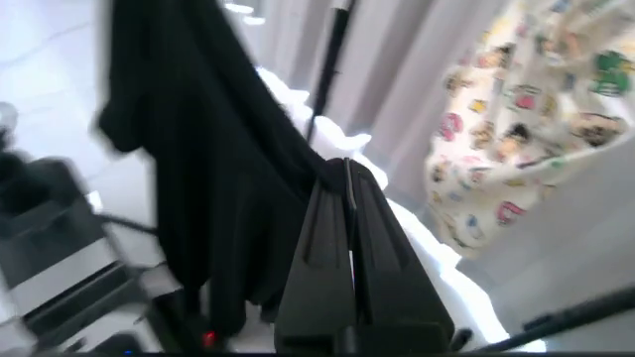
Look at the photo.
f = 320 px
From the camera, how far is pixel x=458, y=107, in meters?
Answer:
about 0.575 meters
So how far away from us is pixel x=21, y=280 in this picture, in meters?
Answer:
about 0.503 meters
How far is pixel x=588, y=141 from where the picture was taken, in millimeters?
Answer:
about 313 millimeters
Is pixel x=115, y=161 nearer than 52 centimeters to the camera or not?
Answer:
no
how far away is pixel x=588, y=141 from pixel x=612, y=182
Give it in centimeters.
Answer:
about 65.5 centimeters
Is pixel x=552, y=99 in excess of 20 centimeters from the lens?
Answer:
yes
